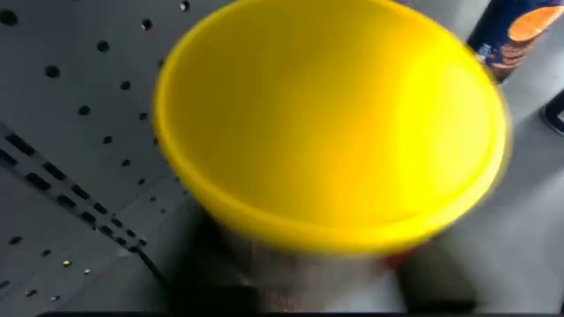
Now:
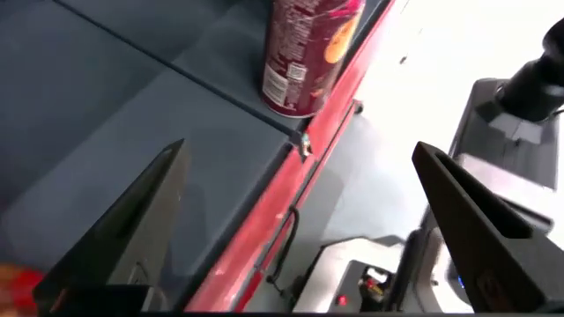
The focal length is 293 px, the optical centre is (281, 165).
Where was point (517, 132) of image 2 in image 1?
out of view
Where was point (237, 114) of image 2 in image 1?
out of view
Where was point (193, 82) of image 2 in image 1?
out of view
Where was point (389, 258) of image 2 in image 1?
out of view
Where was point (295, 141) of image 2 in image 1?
out of view
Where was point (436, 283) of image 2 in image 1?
out of view
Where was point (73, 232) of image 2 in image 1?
out of view
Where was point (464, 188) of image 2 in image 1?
on the gripper
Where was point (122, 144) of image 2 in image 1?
out of view
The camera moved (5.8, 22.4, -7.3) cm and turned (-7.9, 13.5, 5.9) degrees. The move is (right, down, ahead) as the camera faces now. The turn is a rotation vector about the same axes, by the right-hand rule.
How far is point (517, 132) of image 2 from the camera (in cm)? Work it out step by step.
Same point in image 1: out of view, so can't triangulate
Depth ≈ 47.9 cm
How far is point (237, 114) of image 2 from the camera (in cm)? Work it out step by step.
Same point in image 1: out of view, so can't triangulate
Depth ≈ 26.2 cm
